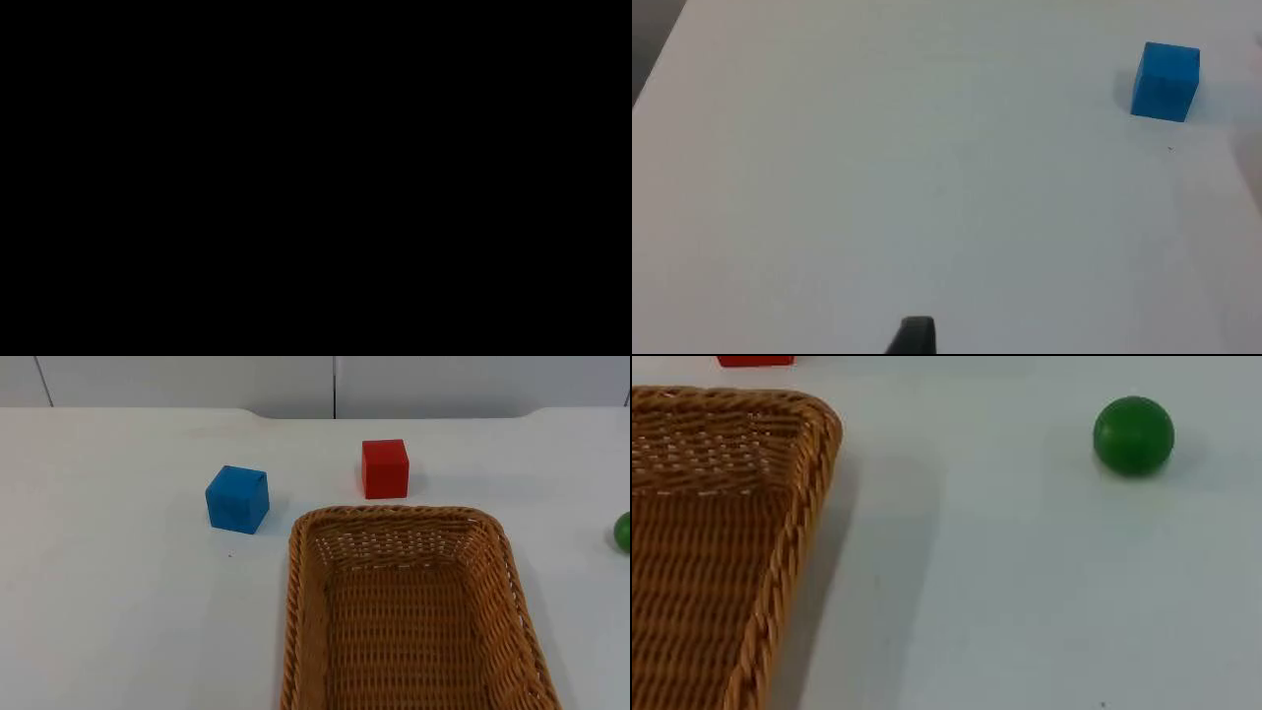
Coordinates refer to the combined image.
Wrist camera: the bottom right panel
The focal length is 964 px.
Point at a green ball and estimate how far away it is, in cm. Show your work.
Pixel: (1135, 436)
Endpoints: (1093, 437), (1174, 437)
Span in the image = 1174 - 1093 = 81 px
Physical span ≈ 4.4 cm
Distance = focal length * physical span / span in the image = 964 * 4.4 / 81 = 52.4 cm
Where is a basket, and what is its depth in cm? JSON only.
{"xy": [802, 509], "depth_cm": 46.0}
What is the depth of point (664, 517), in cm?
53.0
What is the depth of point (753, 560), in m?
0.504
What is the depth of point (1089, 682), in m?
0.456
